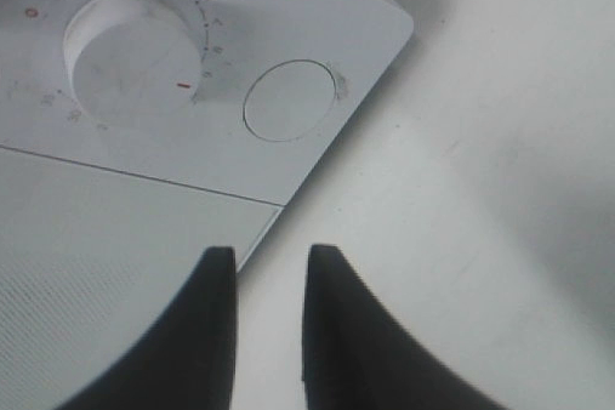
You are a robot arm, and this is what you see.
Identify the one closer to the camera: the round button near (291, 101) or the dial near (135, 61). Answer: dial
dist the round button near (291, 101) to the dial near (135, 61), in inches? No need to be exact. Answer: 3
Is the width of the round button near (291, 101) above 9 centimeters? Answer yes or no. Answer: no
